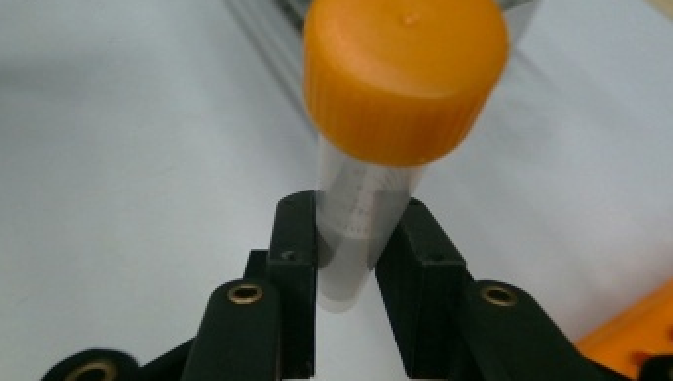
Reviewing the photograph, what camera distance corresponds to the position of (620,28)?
32.7 cm

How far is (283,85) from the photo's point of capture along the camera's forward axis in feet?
0.979

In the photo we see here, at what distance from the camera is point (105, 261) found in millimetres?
237

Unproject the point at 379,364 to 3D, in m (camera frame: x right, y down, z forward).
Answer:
(0.021, 0.087, 0.216)

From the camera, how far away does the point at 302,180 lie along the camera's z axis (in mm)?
264

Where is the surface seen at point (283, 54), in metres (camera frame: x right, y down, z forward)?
(-0.039, -0.100, 0.312)

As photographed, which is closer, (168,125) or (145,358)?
(145,358)

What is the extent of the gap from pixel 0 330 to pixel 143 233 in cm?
8.9

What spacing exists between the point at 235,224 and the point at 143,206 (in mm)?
60

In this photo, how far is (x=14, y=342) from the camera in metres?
0.215

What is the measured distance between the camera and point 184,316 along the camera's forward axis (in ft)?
0.735

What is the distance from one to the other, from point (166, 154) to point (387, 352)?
17.9 centimetres

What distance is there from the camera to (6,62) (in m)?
0.305

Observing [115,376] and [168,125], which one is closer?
[115,376]

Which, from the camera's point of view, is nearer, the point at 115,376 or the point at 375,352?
the point at 115,376

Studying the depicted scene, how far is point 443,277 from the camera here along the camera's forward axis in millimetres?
75

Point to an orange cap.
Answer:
(379,125)

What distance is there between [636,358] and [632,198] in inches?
4.69
